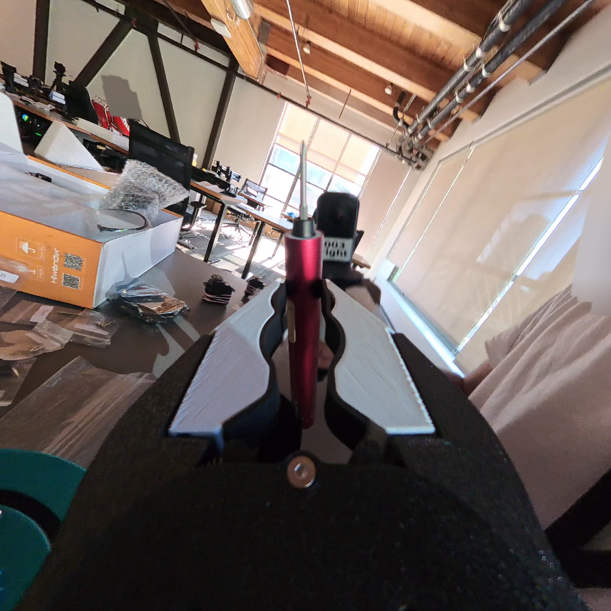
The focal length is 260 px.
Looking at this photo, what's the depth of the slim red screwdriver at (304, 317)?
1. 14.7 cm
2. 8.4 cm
1
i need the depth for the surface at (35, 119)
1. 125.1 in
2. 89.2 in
1
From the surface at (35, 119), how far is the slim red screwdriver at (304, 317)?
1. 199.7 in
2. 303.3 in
1
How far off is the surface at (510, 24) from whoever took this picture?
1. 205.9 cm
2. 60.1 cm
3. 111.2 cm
1
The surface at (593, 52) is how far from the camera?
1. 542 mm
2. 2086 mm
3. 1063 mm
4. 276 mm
2
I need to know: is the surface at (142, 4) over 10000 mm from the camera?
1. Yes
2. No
2
